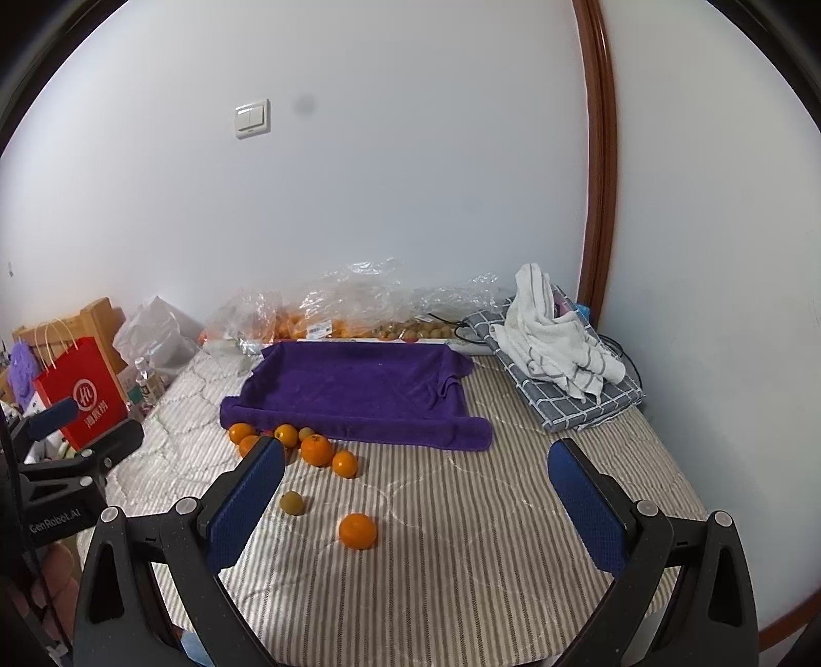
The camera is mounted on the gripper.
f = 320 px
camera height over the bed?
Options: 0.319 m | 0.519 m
0.319 m
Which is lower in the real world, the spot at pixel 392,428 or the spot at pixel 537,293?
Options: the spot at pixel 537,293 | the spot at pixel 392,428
the spot at pixel 392,428
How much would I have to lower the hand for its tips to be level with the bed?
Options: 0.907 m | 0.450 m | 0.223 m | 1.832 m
0.223 m
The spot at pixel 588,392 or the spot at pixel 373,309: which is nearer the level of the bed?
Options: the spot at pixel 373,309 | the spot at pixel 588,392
the spot at pixel 588,392
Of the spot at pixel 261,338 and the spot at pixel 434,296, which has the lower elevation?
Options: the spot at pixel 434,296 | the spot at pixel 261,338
the spot at pixel 261,338
